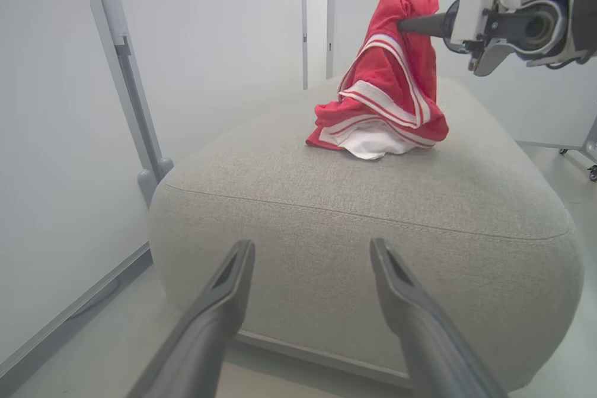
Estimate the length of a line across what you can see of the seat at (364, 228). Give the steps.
Real size ≈ 52.5 cm
Edges: (148, 219), (577, 238)
Size in pixels = sqrt((577 - 148)^2 + (238 - 219)^2) = 429 px
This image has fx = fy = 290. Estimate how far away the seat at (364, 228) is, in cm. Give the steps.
Distance = focal length * real size / size in pixels = 290 * 52.5 / 429 = 35.5 cm
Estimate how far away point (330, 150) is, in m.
0.393
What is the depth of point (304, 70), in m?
1.475
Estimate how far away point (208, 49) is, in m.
0.793
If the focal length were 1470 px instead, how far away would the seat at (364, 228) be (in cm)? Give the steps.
Distance = focal length * real size / size in pixels = 1470 * 52.5 / 429 = 179.9 cm
